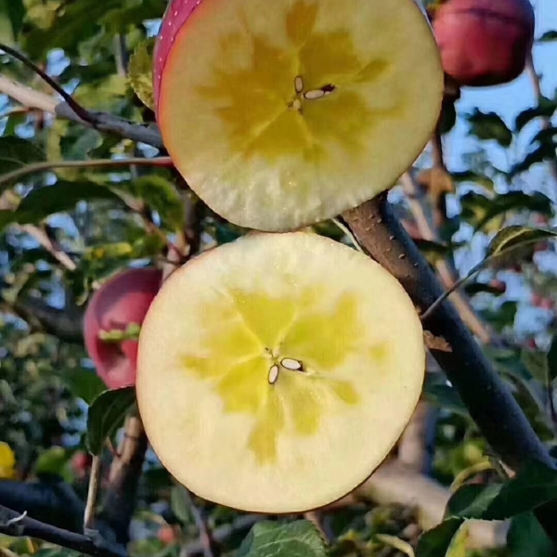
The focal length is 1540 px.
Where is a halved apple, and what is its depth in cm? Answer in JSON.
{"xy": [278, 371], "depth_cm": 52.1}
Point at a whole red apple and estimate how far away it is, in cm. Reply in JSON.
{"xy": [118, 317], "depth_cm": 76.7}
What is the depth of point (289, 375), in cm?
51.9
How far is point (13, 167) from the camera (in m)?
0.691
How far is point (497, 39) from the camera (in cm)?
79.6
